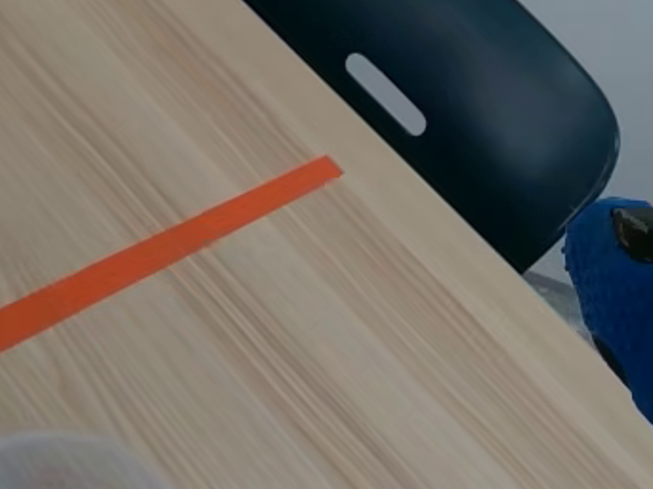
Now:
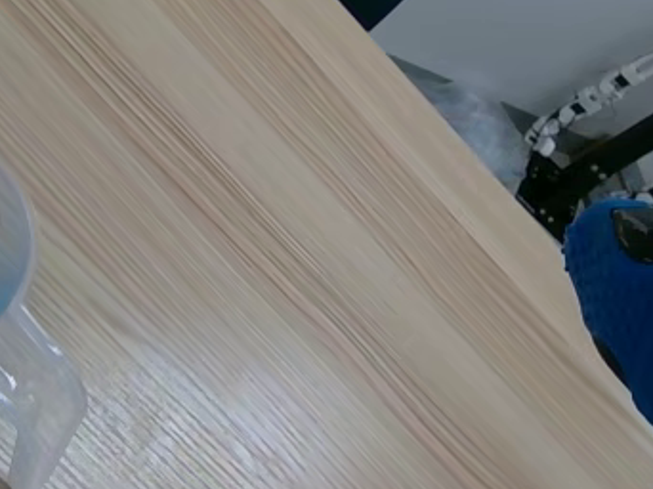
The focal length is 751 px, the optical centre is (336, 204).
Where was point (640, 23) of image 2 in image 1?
out of view
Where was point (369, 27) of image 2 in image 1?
[522, 270]
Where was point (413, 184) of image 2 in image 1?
[593, 455]
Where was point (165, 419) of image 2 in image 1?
out of view
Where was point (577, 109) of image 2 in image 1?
out of view
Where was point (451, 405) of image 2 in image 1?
out of view
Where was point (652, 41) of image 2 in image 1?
out of view
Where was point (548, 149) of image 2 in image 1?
out of view
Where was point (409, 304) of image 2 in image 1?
out of view
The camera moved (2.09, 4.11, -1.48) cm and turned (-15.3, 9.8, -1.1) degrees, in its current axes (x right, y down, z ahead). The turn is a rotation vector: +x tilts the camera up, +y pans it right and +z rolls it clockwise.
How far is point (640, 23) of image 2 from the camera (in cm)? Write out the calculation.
In image 1: out of view, so can't triangulate
Depth by eye ≈ 160.5 cm
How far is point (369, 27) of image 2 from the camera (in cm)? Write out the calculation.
In image 1: (522, 270)
Lens distortion: small
With the camera's turn undone = (522, 270) rotated by (15.3, -9.8, 1.1) degrees = (391, 71)
Disparity in y = 71 - 27 = 44 px
Pixels from centre = 71 - 204 = -133 px
Depth = (focal length × move down - pixels from centre × move ahead) / disparity = (751 × 4.11 - (-133) × (-1.48)) / 44 = (3086.61 - 196.84) / 44 = 2889.77 / 44 = 65.7 cm
